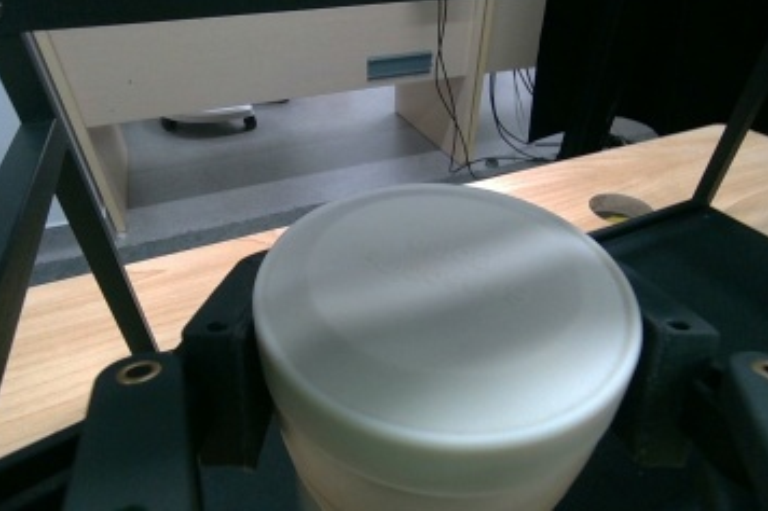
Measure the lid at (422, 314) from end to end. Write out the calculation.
Real size ≈ 5.9 cm
Endpoints: (255, 314), (637, 314)
Size in the image = 637 − 255 = 382 px
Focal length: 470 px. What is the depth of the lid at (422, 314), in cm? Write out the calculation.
Distance from the camera = focal length × real size ÷ size in the image = 470 × 5.9 ÷ 382 = 7.3 cm
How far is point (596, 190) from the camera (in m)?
0.459
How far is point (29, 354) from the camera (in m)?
0.276
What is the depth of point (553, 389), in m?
0.062
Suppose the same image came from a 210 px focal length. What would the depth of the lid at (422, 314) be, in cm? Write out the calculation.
Distance from the camera = focal length × real size ÷ size in the image = 210 × 5.9 ÷ 382 = 3.2 cm
